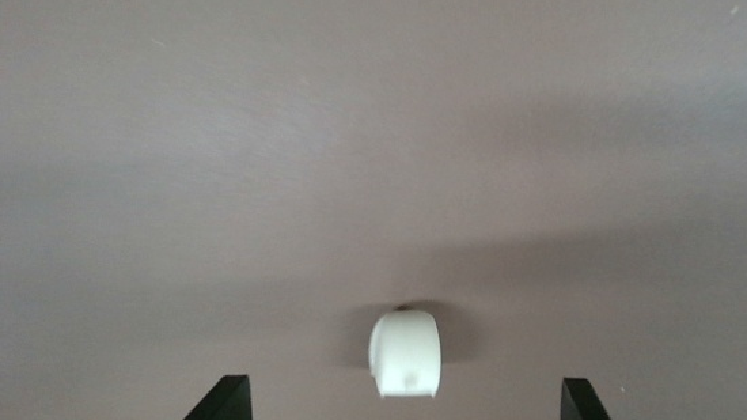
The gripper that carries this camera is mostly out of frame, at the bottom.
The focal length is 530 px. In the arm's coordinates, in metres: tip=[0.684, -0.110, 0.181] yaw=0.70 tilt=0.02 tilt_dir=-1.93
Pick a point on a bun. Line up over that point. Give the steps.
Bun: pixel (404, 354)
Going straight down, the gripper lands at: (427, 281)
Error right in the picture ≈ -0.014 m
Error up in the picture ≈ -0.037 m
Picture right, in the arm's axes = (cos(yaw), sin(yaw)) = (cos(0.70), sin(0.70)) = (0.765, 0.644)
Picture up, in the arm's axes = (-sin(yaw), cos(yaw)) = (-0.644, 0.765)
Move = error right · picture right + error up · picture up = -0.014 · (0.765, 0.644) + (-0.037) · (-0.644, 0.765) = (0.013, -0.037) m
Goal = tip + move = (0.684, -0.110) + (0.013, -0.037) = (0.697, -0.147) m
Distance to move = √(0.013² + (-0.037)²) = 0.039 m
Already lined up (within 0.02 m)? 0.039 ≥ 0.02, so no
